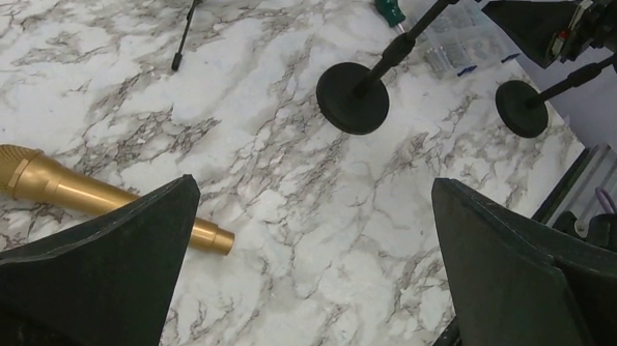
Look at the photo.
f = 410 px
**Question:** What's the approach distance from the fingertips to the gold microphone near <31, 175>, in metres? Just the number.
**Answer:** 0.12

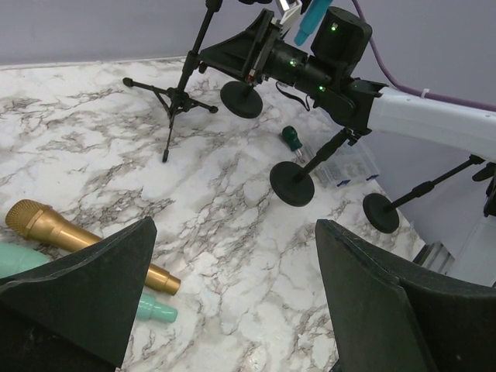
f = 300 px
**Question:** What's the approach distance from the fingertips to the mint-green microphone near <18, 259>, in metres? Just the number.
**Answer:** 0.08

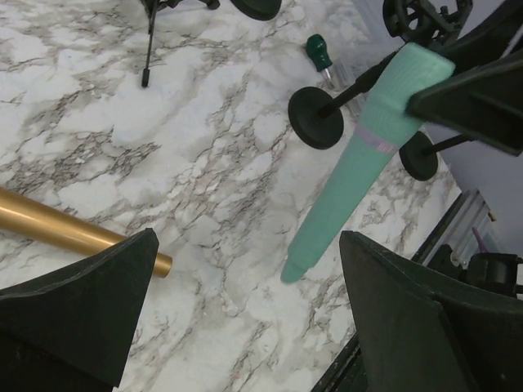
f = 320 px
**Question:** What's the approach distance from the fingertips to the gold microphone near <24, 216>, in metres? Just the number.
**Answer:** 0.09

